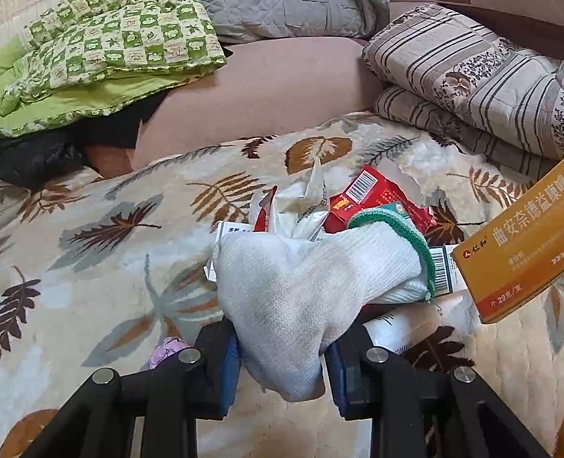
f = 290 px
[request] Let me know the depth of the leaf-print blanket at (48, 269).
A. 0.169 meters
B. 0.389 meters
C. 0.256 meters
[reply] C.
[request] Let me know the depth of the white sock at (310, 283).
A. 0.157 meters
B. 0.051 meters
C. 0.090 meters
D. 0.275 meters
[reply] C.
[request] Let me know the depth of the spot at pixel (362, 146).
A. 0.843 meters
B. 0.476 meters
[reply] B.
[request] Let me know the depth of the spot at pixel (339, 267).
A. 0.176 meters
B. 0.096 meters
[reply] B.
